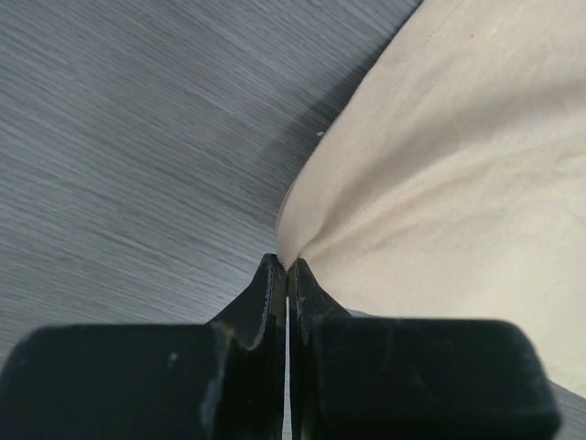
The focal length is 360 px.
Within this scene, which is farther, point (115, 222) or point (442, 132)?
point (442, 132)

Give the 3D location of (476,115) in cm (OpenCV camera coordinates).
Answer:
(10.5, -6.1, 20.4)

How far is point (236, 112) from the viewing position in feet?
0.582

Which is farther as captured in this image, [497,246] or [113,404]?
[497,246]

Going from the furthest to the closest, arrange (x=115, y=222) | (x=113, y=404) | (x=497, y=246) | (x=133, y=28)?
1. (x=497, y=246)
2. (x=115, y=222)
3. (x=133, y=28)
4. (x=113, y=404)

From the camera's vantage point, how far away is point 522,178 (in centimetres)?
21.7

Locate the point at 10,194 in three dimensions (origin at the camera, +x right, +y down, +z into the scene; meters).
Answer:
(-0.131, -0.013, 0.165)

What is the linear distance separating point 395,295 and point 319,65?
5.64 inches

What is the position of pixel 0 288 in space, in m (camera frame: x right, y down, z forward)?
(-0.144, 0.033, 0.175)

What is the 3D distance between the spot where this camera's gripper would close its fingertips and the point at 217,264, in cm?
6.1

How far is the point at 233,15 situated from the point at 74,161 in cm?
10.1

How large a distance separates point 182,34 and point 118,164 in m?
0.068

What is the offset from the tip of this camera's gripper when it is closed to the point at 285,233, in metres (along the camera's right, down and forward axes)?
(-0.001, -0.012, 0.047)

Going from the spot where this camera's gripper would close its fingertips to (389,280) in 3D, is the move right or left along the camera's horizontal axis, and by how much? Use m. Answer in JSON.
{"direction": "right", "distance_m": 0.063}

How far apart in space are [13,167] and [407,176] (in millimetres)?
196

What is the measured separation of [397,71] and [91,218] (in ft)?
0.571

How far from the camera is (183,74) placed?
167mm

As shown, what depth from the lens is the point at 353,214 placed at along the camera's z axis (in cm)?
20.4

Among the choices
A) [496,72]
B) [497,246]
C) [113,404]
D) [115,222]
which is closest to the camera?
[113,404]

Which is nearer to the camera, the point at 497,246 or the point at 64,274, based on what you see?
the point at 64,274

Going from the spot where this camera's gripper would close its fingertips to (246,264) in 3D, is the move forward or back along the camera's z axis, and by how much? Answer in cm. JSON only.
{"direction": "forward", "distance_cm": 5.1}

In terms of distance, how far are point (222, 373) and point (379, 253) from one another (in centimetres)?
19.0

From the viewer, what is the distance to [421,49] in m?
0.189

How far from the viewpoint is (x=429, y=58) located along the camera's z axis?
19.2 cm

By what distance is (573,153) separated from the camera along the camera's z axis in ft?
0.718

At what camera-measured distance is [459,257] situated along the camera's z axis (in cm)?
22.6

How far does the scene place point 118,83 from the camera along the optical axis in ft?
0.532
